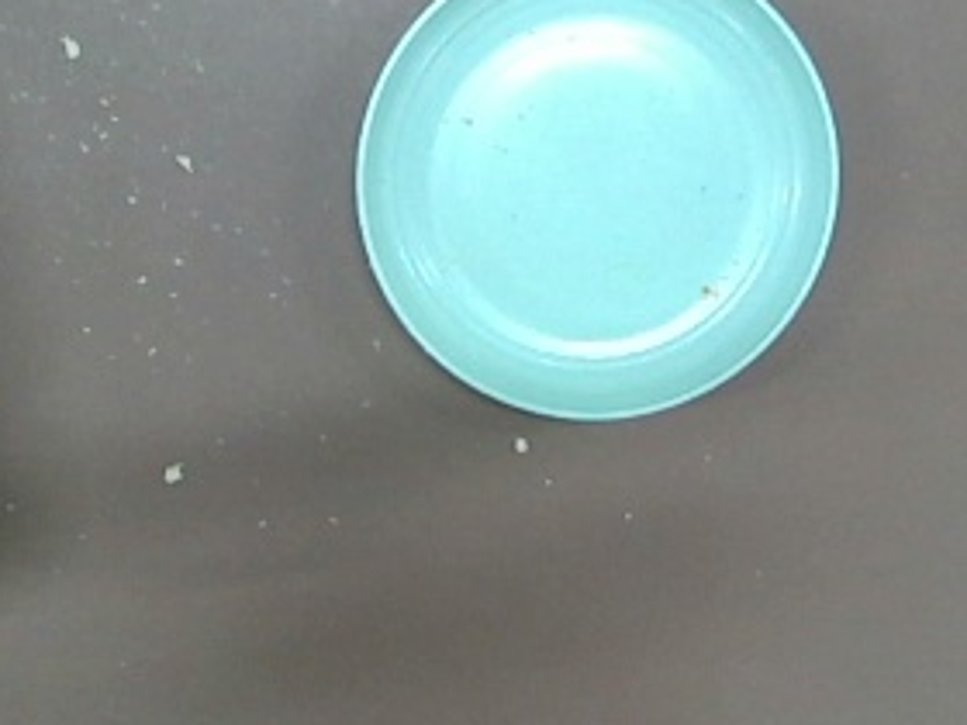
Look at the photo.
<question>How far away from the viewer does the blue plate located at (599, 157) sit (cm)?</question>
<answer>57 centimetres.</answer>
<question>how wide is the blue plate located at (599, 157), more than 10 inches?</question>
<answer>No.</answer>
